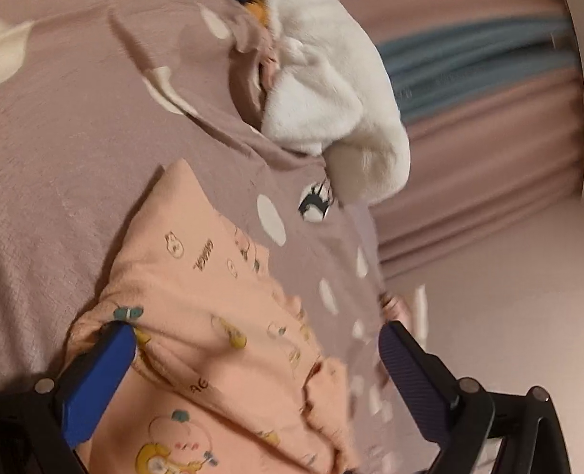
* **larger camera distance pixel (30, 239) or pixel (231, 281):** pixel (231, 281)
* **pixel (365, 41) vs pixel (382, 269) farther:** pixel (382, 269)
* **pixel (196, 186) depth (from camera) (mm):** 176
